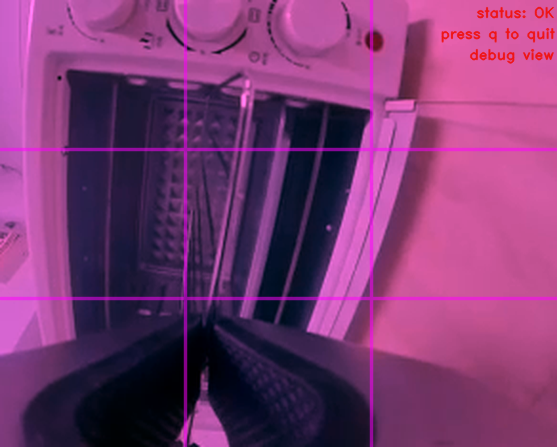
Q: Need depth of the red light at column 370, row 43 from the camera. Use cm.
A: 16.4 centimeters
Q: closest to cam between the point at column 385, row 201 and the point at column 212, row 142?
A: the point at column 385, row 201
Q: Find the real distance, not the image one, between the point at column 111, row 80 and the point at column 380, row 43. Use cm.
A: 20.1 centimeters
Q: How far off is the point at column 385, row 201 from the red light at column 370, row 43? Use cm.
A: 10.2 centimeters
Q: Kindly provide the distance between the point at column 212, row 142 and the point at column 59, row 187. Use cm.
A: 26.1 centimeters
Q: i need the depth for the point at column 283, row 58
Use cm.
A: 15.6 centimeters
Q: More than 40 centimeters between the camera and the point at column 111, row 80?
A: nope
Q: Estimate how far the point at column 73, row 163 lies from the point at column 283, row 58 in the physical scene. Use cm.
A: 16.5 centimeters
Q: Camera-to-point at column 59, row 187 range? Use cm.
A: 16.2 centimeters
